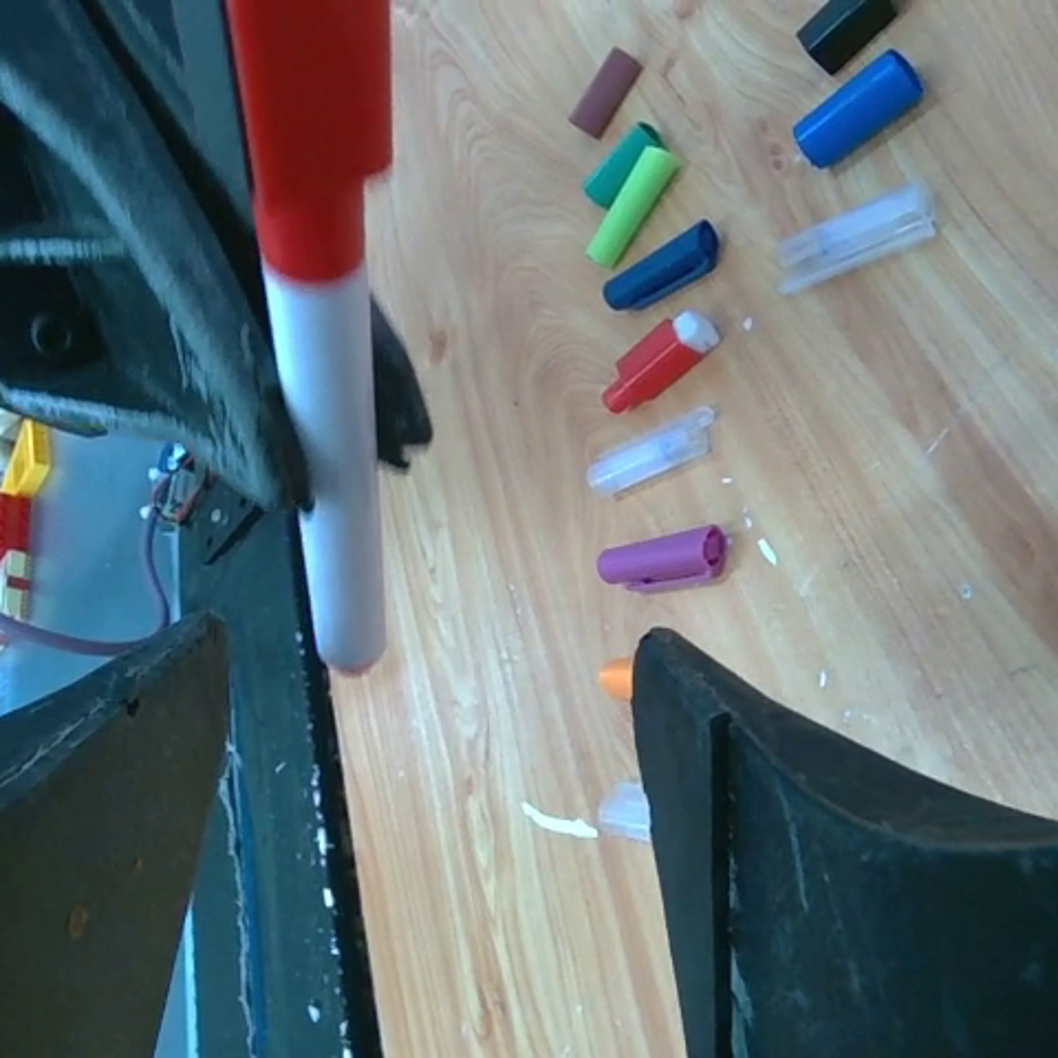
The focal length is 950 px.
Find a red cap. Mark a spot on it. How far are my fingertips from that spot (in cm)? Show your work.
Where the fingertips would meet: pixel (428, 638), depth ≈ 14.9 cm
Red cap: pixel (309, 45), depth ≈ 6.5 cm
Ahead = object depth - fingertip depth = 6.5 - 14.9 = -8.4 cm
Right of the fingertips ≈ -0.5 cm
Down from the fingertips ≈ -5.1 cm
Distance = √(ahead² + right² + down²) = √((-8.4)² + (-0.5)² + (-5.1)²) = 9.8 cm
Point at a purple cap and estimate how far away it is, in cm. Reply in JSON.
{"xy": [666, 563], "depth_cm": 27.0}
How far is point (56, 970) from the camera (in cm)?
8.6
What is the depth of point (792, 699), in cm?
24.1
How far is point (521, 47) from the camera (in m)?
0.412
